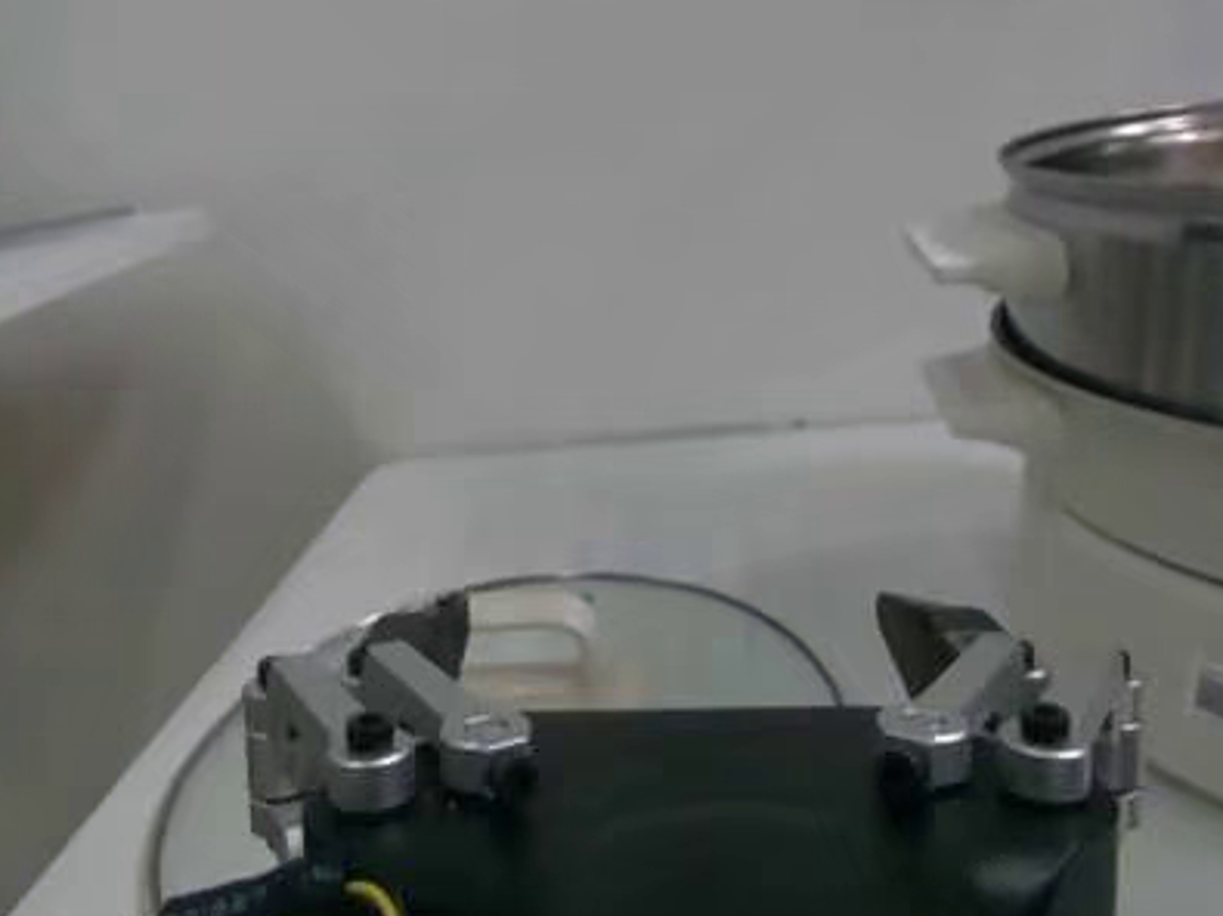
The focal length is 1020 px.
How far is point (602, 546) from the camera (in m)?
0.60
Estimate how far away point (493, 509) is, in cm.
66.5
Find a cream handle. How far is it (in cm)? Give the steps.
Pixel: (979, 249)
Opposite edges: (914, 252), (1063, 252)
Size in the image = 1063 − 914 = 149 px
Real size ≈ 5.1 cm
Depth = focal length × real size / size in the image = 1020 × 5.1 / 149 = 34.9 cm
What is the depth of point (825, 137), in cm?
68.9
